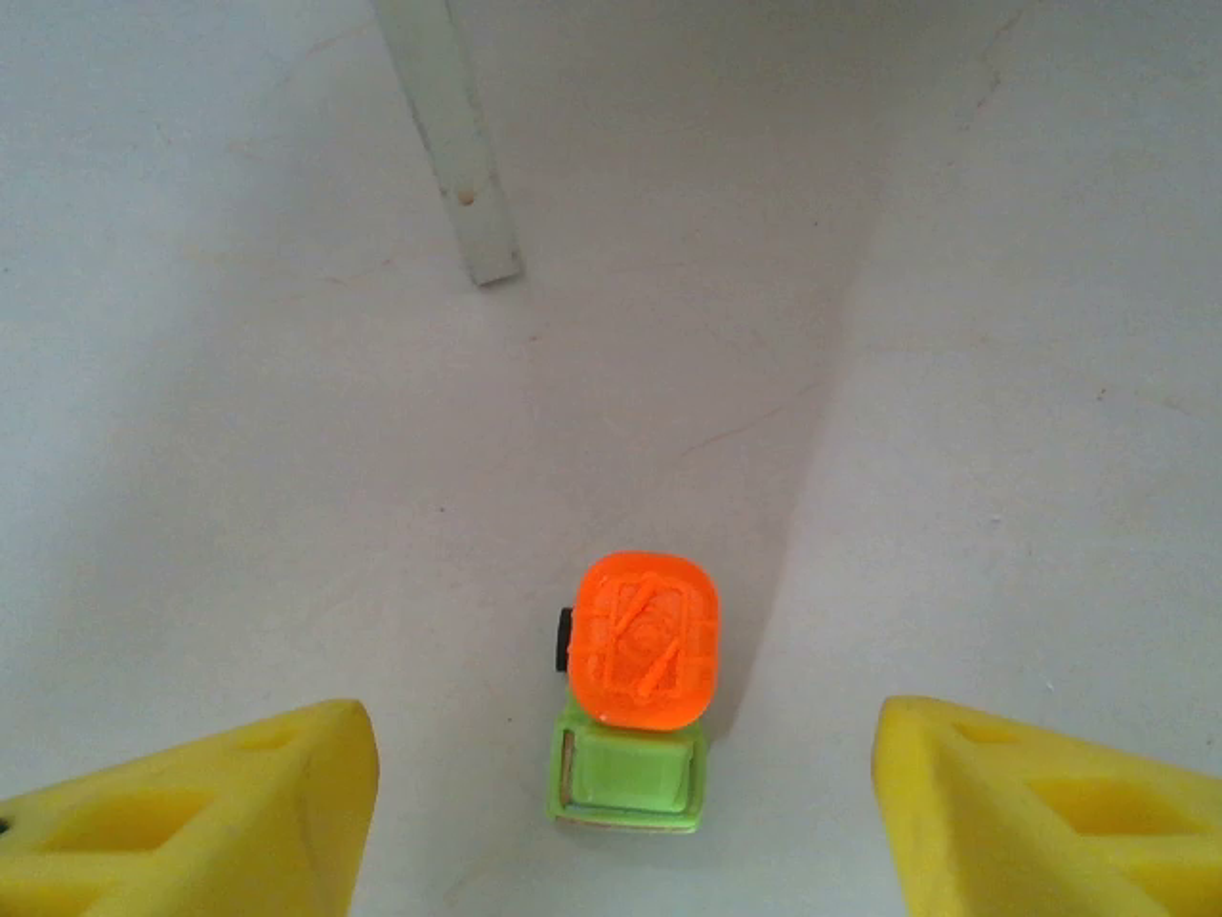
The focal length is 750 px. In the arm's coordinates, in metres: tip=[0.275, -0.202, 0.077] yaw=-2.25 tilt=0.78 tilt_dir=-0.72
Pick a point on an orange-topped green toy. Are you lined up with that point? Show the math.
Orange-topped green toy: pixel (638, 631)
Going straight down, the gripper lands at: (617, 732)
Error right in the image ≈ 0.003 m
Error up in the image ≈ 0.015 m
Image right, in the arm's axes = (cos(yaw), sin(yaw)) = (cos(-2.25), sin(-2.25)) = (-0.628, -0.778)
Image up, in the arm's axes = (-sin(yaw), cos(yaw)) = (0.778, -0.628)
Move = error right · image right + error up · image up = 0.003 · (-0.628, -0.778) + 0.015 · (0.778, -0.628) = (0.010, -0.012) m
Goal = tip + move = (0.275, -0.202) + (0.010, -0.012) = (0.285, -0.214) m
Length of the move = √(0.010² + (-0.012)²) = 0.016 m
Lined up (within 0.02 m)? 0.016 < 0.02, so yes
